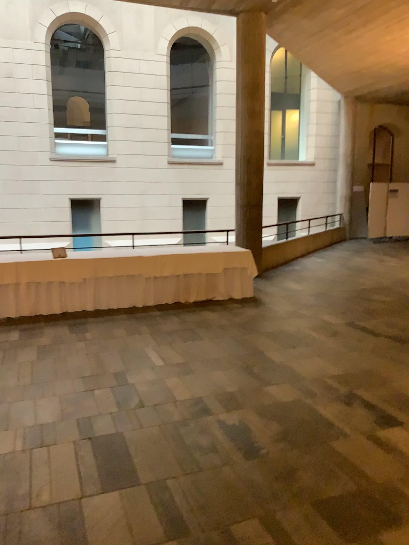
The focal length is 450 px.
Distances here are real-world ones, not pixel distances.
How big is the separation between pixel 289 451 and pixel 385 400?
114cm

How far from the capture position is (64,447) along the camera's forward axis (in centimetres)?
285

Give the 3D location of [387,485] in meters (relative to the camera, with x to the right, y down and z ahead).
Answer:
(1.01, 1.20, 2.48)

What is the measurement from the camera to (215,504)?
7.60 ft

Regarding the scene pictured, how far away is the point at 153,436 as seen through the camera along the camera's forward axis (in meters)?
2.98

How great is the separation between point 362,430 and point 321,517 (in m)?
0.98

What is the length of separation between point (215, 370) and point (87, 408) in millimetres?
1237

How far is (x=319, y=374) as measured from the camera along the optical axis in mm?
4031

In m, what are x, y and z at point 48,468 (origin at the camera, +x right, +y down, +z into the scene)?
(-0.89, 1.17, 2.63)

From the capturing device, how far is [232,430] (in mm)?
3062

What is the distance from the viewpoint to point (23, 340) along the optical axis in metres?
4.94

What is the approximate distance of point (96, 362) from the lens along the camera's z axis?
4312mm

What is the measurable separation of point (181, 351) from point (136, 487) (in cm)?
223

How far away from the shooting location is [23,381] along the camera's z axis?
385 centimetres

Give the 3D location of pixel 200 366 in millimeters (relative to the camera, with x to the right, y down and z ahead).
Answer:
(-32, 929, 4234)

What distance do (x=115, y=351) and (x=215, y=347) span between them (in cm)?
103

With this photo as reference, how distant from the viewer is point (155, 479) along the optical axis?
99.3 inches
